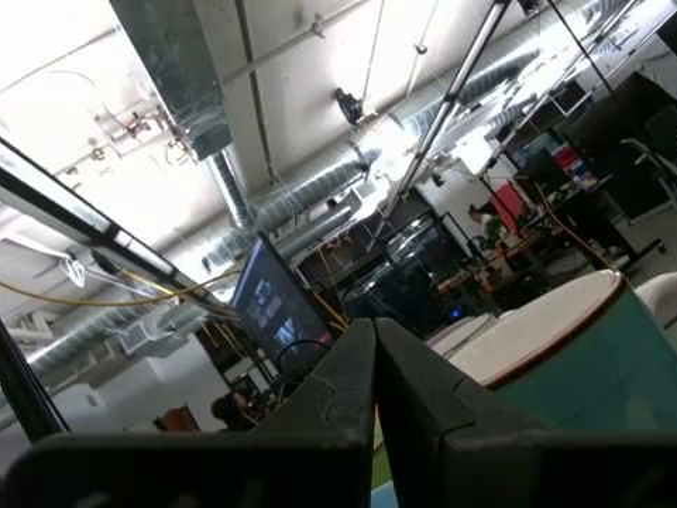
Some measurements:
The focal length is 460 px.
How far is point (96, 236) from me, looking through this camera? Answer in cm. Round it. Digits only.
242
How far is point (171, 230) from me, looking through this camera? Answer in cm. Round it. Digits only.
413
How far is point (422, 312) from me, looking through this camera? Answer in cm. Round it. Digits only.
481
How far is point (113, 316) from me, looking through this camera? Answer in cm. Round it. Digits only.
458
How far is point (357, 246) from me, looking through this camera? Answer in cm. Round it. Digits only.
503
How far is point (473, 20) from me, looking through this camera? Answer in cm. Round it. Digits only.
434
